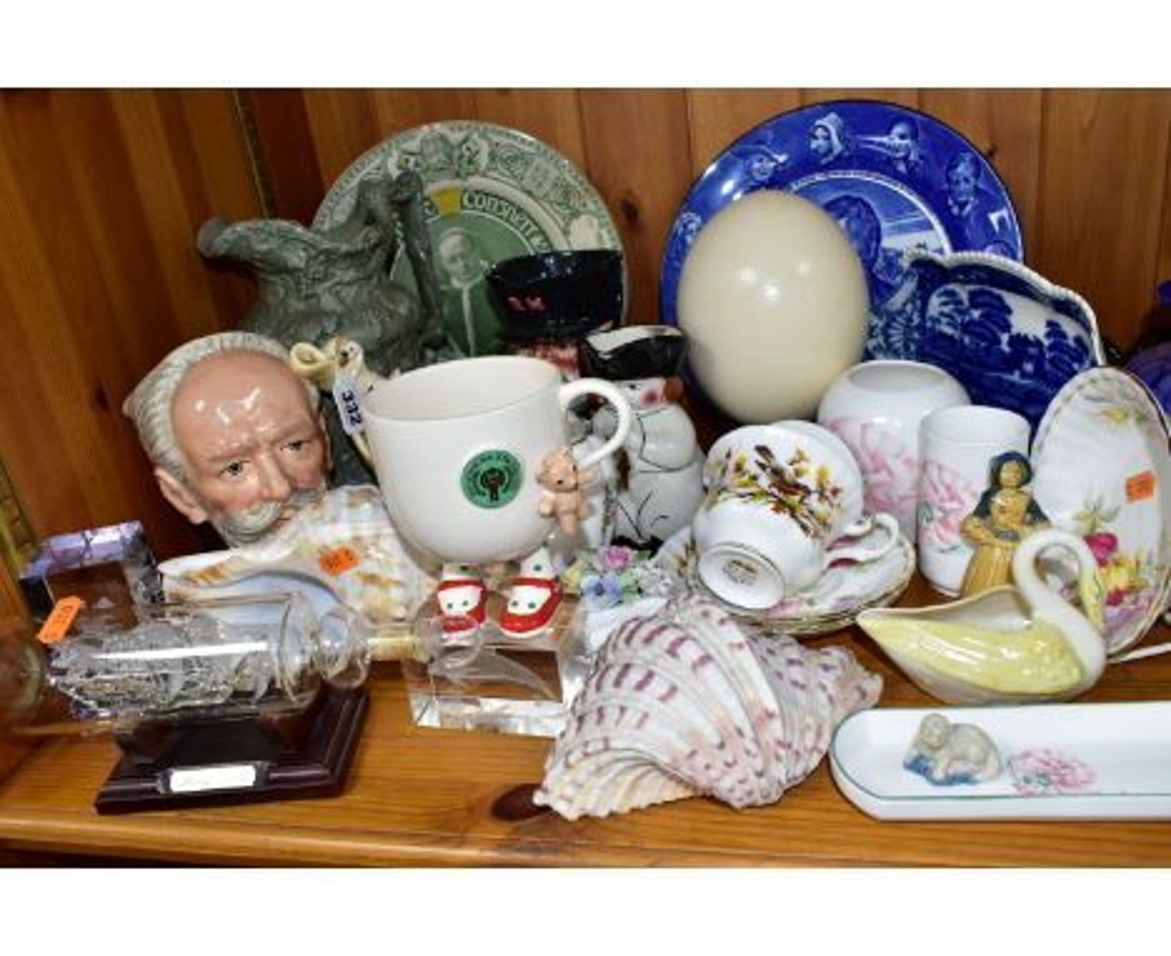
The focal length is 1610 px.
Q1. Let me check the distance from the teacup saucer located at x=821, y=596 to the blue and white plate located at x=859, y=188.
a) 196 mm
b) 301 mm
c) 462 mm
d) 708 mm
A1. b) 301 mm

Q2. Let me know the depth of the dark wooden stand located at x=238, y=759.
a) 426 mm
b) 843 mm
c) 1669 mm
d) 215 mm
A2. b) 843 mm

Q3. In this picture, how far from the camera is the pink and white striped conch shell located at x=699, y=717?
a) 780 mm
b) 228 mm
c) 123 mm
d) 422 mm
A3. a) 780 mm

Q4. Compare the depth of the blue and white plate located at x=859, y=188 and the white swan figurine located at x=1004, y=634. Which is farther?
a) the blue and white plate
b) the white swan figurine
A4. a) the blue and white plate

Q5. Can you tell how far the teacup saucer located at x=821, y=596 is from the camera?
a) 905 mm
b) 496 mm
A5. a) 905 mm

Q6. Estimate depth: the porcelain mug located at x=476, y=451.
a) 1690 mm
b) 819 mm
c) 2428 mm
d) 1177 mm
A6. b) 819 mm

Q7. quick check: point x=1124, y=136 or point x=469, y=804 closer to cam?
a) point x=1124, y=136
b) point x=469, y=804
A7. b) point x=469, y=804

Q8. Depth to point x=38, y=429, please.
a) 1751 mm
b) 895 mm
A8. b) 895 mm

